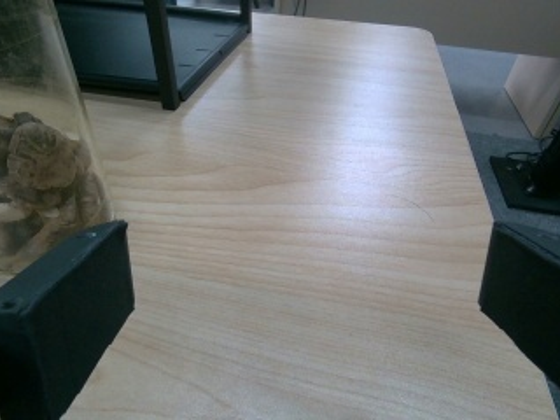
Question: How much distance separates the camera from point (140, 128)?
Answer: 0.251 m

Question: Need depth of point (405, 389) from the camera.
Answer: 0.130 m

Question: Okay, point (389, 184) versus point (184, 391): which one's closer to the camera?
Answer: Point (184, 391)

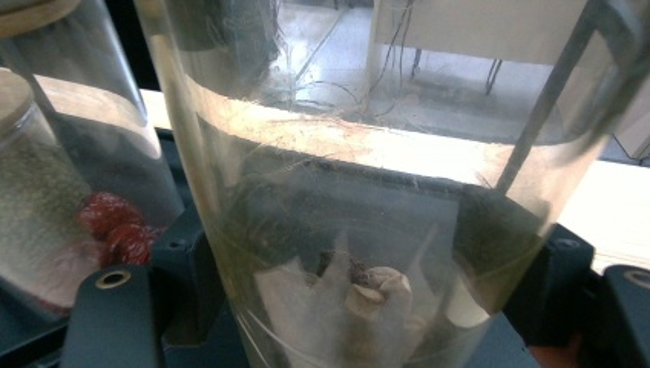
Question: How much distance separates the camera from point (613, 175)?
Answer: 0.265 m

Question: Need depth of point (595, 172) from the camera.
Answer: 0.268 m

